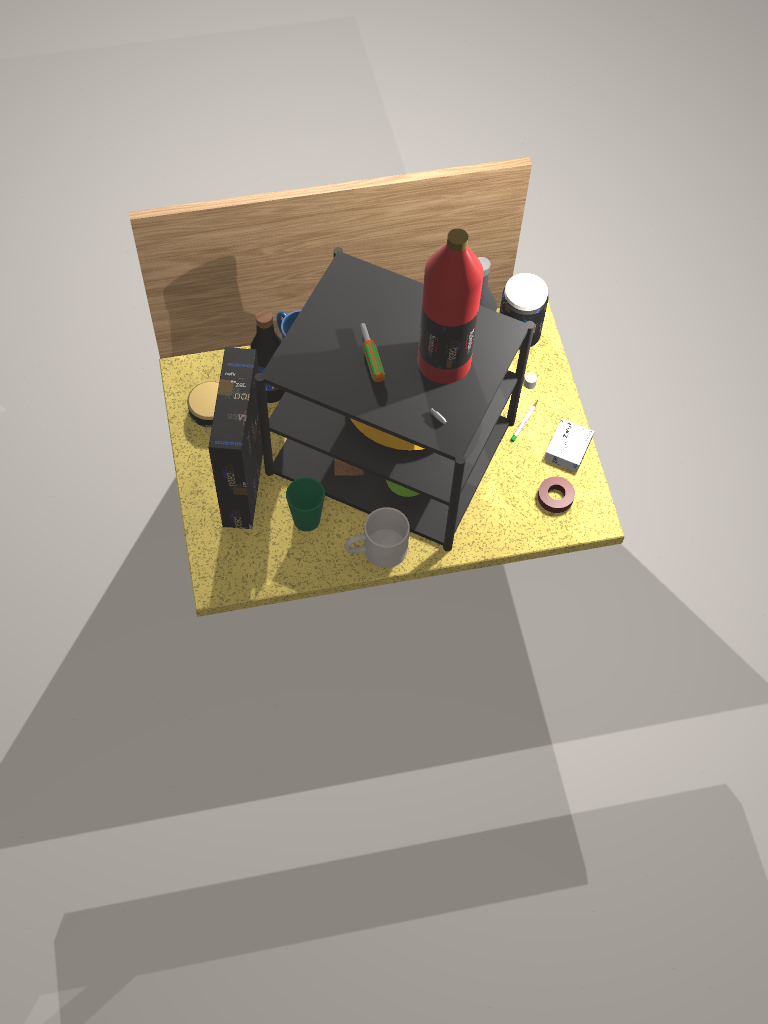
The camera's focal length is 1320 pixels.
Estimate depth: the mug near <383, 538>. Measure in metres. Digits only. 2.35
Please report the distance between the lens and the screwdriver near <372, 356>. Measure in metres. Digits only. 2.14
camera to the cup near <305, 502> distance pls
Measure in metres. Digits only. 2.36
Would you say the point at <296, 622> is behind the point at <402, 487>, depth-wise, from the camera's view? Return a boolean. true
